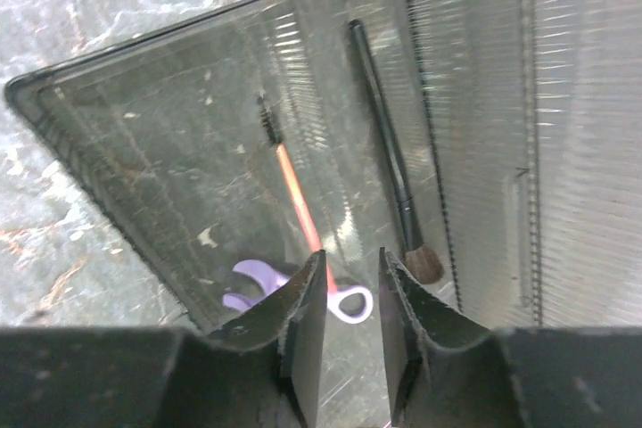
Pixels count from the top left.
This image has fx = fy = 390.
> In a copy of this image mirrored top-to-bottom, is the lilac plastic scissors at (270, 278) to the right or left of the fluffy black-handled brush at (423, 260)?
left
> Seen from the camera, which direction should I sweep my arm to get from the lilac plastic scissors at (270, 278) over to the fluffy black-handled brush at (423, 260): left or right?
right
